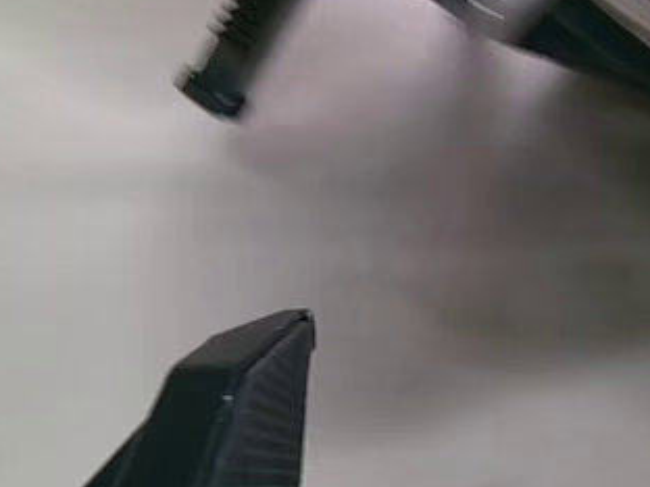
Query: how far past the spot at (x=467, y=429) is the spot at (x=509, y=109), depth-wise
Result: about 5.8 centimetres
Query: Checking: how far is the spot at (x=442, y=427) from the spot at (x=215, y=155)?
Result: about 7.2 centimetres
Query: i need the depth for the spot at (x=417, y=296)
Result: about 15.0 centimetres
